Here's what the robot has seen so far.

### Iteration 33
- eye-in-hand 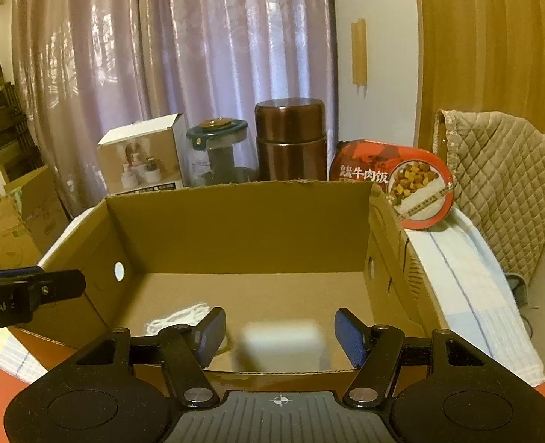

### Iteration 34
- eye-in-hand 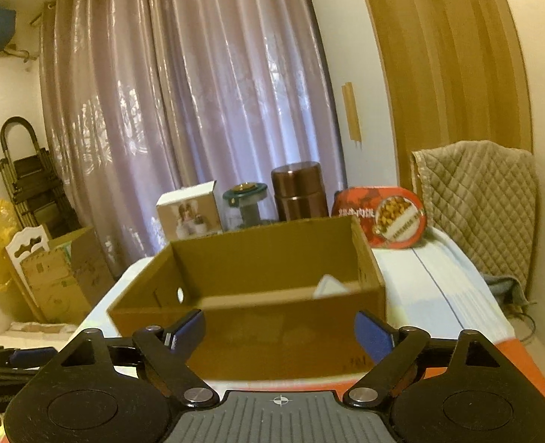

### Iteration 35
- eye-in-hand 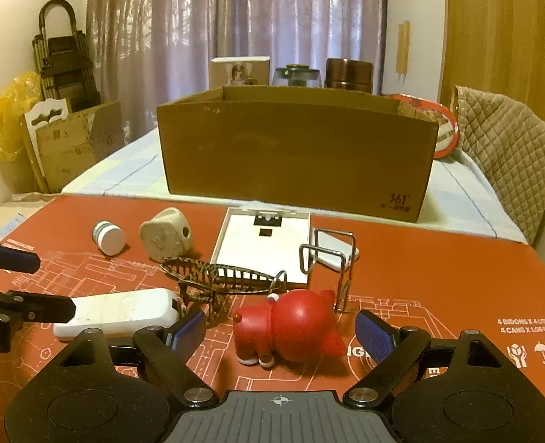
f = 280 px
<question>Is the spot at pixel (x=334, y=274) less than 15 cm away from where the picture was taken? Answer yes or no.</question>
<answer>no</answer>
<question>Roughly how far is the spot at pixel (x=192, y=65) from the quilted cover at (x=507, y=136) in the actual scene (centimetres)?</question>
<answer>~153.8 cm</answer>
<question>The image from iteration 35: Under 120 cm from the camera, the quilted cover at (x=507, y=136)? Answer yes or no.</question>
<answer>yes</answer>
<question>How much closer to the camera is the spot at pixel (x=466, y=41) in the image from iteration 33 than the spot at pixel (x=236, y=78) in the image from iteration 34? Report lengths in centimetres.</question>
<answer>96.4 cm</answer>
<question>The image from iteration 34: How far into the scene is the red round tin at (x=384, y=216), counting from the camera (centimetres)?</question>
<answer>~55.1 cm</answer>
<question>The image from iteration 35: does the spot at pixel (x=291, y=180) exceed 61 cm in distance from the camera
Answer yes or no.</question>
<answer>no</answer>
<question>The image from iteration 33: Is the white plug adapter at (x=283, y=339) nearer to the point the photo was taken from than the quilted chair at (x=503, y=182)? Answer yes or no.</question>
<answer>yes</answer>
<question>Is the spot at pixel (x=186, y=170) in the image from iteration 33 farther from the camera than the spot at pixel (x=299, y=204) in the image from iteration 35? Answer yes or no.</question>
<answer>yes</answer>
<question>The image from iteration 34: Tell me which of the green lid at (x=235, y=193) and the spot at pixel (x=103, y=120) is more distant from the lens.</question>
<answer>the spot at pixel (x=103, y=120)</answer>
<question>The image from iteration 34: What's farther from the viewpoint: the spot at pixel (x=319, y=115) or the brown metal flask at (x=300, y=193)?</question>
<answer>the spot at pixel (x=319, y=115)</answer>
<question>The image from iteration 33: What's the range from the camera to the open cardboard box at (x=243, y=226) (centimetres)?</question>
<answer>~32.4 cm</answer>
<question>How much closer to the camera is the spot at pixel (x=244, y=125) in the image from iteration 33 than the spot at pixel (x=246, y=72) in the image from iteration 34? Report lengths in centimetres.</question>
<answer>89.5 cm</answer>
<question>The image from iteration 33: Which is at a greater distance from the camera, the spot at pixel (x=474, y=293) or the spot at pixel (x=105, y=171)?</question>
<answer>the spot at pixel (x=105, y=171)</answer>
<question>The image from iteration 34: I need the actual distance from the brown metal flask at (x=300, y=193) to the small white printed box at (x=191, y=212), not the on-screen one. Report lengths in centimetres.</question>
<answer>~23.2 cm</answer>
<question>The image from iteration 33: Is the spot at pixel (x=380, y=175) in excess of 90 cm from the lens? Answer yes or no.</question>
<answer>no</answer>
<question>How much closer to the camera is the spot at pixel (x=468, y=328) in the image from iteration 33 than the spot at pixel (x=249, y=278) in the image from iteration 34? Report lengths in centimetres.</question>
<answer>24.8 cm</answer>
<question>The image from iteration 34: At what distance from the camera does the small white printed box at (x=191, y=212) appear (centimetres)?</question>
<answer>~58.3 cm</answer>
